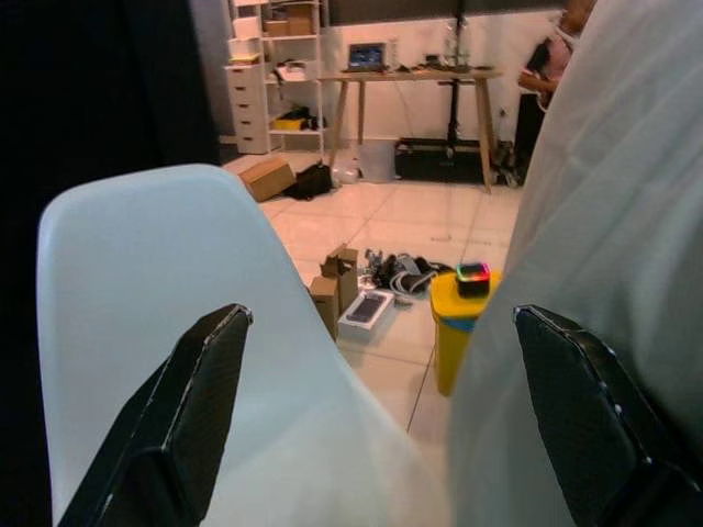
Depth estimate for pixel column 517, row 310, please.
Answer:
About 9.9 cm
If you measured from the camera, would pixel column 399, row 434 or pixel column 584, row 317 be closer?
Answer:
Pixel column 584, row 317
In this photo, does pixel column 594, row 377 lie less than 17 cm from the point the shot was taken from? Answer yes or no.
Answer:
Yes
